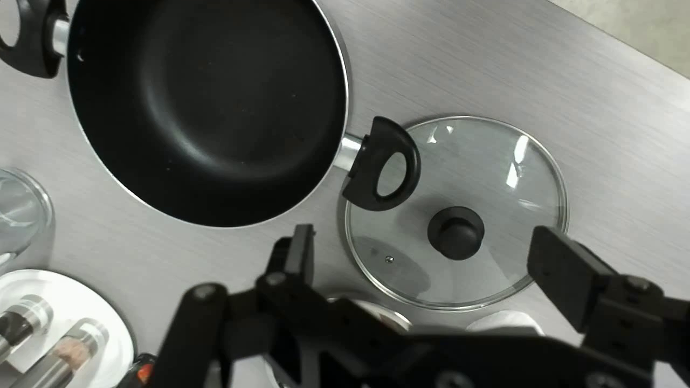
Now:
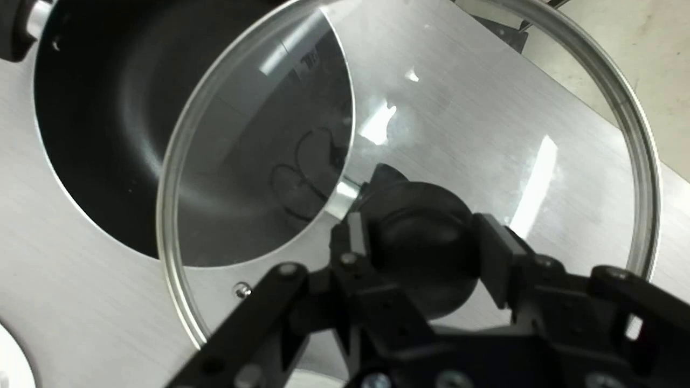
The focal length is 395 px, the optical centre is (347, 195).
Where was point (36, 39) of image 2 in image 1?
[63, 54]
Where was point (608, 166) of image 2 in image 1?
[613, 82]
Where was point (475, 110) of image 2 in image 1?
[471, 46]
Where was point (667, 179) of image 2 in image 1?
[675, 86]
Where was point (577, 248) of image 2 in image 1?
[586, 165]
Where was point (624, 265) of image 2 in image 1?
[634, 175]
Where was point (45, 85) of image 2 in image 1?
[80, 93]
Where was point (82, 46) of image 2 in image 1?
[101, 50]
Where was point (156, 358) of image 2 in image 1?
hidden
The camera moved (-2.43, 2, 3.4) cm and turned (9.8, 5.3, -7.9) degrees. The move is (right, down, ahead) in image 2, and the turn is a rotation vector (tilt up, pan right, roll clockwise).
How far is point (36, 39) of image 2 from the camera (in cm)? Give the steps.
Match in image 1: (63, 54)
Lens distortion: small
Without the rotation = (63, 54) rotated by (-9.8, -5.3, 7.9) degrees = (40, 79)
Parallax in y = 79 - 39 = 40 px
Pixels from centre = 79 - 195 = -116 px
Depth = (focal length × move down - pixels from centre × move ahead) / parallax = (395 × 2 - (-116) × 3.4) / 40 = (790 - (-394.4)) / 40 = 1184.4 / 40 = 29.6 cm
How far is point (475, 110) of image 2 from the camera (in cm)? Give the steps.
Match in image 1: (471, 46)
Lens distortion: small
Without the rotation = (471, 46) rotated by (-9.8, -5.3, 7.9) degrees = (441, 136)
Parallax in x = 441 - 475 = -34 px
Pixels from centre = 441 - 347 = 94 px
Depth = (focal length × move right - pixels from centre × move ahead) / parallax = (395 × (-2.43) - 94 × 3.4) / (-34) = (-959.85 - 319.6) / (-34) = -1279.45 / (-34) = 37.6 cm
